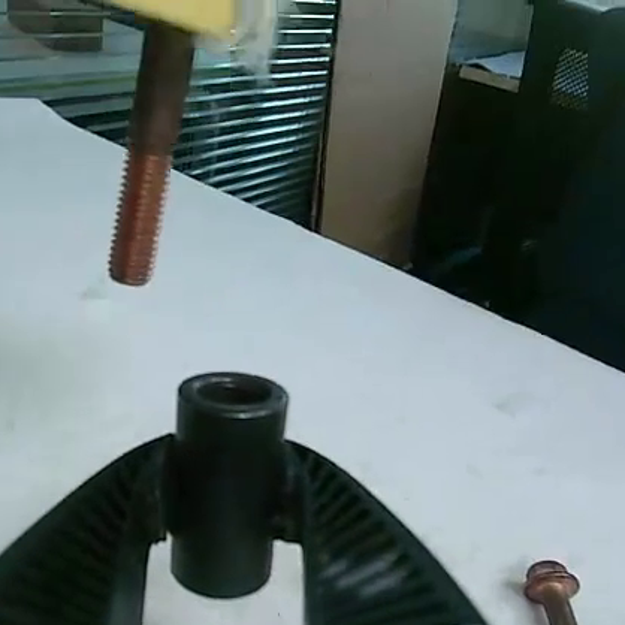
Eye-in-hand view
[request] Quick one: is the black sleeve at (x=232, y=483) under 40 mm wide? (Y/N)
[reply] Y
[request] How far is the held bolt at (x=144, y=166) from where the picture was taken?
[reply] approximately 122 mm
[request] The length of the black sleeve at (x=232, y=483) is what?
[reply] approximately 41 mm
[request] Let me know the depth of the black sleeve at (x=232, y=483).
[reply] approximately 118 mm
